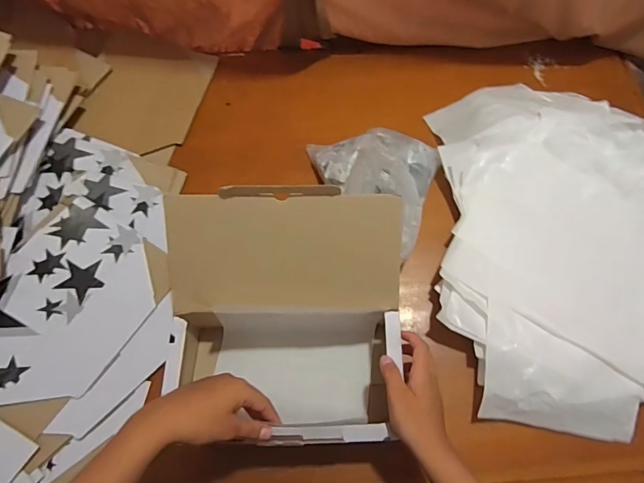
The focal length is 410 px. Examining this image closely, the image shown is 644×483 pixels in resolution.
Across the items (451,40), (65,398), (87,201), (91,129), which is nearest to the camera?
(65,398)

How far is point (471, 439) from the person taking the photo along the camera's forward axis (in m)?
0.55

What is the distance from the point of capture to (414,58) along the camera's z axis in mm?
796

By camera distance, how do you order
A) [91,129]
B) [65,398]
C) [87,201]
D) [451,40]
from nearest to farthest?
[65,398] < [87,201] < [91,129] < [451,40]

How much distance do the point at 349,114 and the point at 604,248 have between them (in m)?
0.47

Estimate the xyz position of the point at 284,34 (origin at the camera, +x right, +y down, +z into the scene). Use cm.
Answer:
(-6.8, -39.4, 78.9)

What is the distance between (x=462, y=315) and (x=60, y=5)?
2.886 feet

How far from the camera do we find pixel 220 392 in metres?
0.42

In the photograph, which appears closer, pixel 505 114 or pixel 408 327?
pixel 408 327

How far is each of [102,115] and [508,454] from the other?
819 millimetres

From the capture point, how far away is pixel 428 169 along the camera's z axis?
653 mm

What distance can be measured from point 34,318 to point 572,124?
850 mm

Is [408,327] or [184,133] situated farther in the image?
[184,133]

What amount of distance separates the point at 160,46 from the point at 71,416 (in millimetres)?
655

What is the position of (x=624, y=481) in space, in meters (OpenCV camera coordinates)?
(0.413, 0.327, 0.529)

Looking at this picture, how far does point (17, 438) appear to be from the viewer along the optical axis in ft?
1.80

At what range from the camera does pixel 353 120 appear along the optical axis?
733 millimetres

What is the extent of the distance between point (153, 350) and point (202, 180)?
0.913 ft

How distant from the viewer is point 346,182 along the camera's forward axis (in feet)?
2.05

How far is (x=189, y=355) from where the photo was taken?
0.59 meters

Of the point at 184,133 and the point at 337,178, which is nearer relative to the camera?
the point at 337,178

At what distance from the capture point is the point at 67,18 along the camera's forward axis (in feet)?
2.75

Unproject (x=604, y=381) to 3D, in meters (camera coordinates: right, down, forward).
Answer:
(0.378, 0.188, 0.521)
